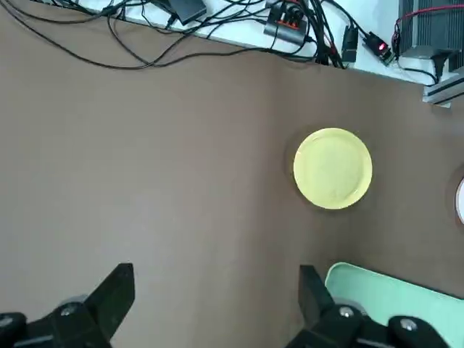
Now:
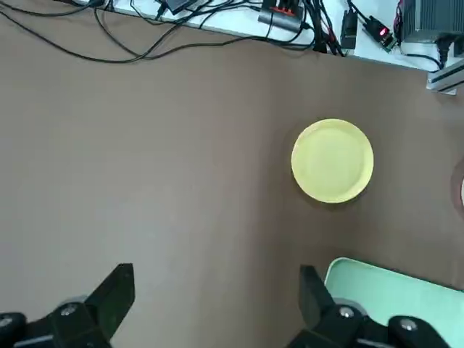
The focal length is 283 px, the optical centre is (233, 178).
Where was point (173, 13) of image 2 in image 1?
[183, 23]
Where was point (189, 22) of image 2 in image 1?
[197, 33]
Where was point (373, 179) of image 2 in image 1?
[372, 187]
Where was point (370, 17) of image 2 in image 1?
[370, 33]
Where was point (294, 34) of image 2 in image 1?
[298, 46]
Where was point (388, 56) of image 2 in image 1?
[387, 69]
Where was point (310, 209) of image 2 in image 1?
[311, 215]
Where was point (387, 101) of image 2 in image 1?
[385, 112]
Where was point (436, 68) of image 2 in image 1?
[432, 82]
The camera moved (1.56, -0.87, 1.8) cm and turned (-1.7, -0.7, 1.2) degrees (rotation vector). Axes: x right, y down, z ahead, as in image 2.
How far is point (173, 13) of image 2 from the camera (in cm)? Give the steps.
Match in image 1: (183, 23)
Lens distortion: small
Without the rotation = (183, 23) rotated by (1.7, 0.7, -1.2) degrees = (182, 13)
Disparity in x = 182 − 173 = 9 px, too small to triangulate
Depth ≈ 61.7 cm
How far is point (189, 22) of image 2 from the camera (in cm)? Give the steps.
Match in image 1: (197, 33)
Lens distortion: small
Without the rotation = (197, 33) rotated by (1.7, 0.7, -1.2) degrees = (197, 23)
Disparity in x = 197 − 189 = 8 px, too small to triangulate
Depth ≈ 63.0 cm
